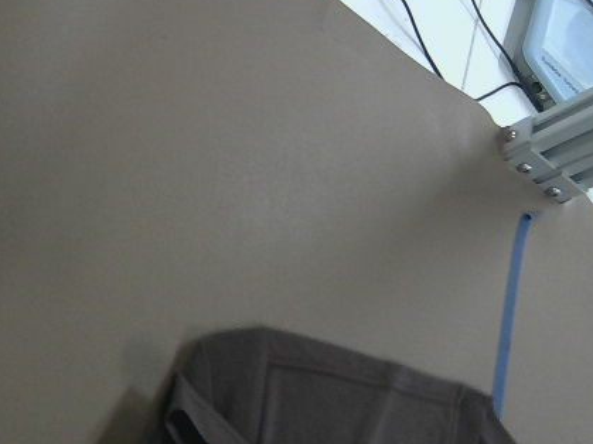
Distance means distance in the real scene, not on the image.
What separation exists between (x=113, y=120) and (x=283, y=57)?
0.12m

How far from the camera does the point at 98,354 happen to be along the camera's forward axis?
0.914 feet

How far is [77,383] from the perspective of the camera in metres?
0.27

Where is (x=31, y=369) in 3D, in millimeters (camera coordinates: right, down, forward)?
(-106, 59, 261)

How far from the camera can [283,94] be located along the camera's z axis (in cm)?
38.7

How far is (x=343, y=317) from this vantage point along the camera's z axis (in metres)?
0.36

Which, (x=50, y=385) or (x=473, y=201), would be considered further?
(x=473, y=201)

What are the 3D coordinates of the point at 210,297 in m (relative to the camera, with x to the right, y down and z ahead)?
(-0.042, 0.037, 0.318)

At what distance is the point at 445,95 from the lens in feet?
1.56

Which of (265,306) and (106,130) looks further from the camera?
(265,306)

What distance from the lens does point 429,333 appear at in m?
0.39

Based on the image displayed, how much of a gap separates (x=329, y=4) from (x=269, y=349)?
9.34 inches

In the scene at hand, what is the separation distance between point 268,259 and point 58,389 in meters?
0.12

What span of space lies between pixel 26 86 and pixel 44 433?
0.502 feet

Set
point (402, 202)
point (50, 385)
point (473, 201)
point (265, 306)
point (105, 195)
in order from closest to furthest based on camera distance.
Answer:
1. point (50, 385)
2. point (105, 195)
3. point (265, 306)
4. point (402, 202)
5. point (473, 201)

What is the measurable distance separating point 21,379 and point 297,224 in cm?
16.4

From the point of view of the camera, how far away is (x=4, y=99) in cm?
28.9

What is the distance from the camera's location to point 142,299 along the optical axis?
298 millimetres

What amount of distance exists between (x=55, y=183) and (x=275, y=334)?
0.13 metres

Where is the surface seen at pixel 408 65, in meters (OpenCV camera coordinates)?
(0.078, -0.110, 0.464)

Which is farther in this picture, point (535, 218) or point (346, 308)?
point (535, 218)

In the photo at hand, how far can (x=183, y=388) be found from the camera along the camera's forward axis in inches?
11.61

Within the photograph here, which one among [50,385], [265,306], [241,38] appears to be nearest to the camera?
[50,385]
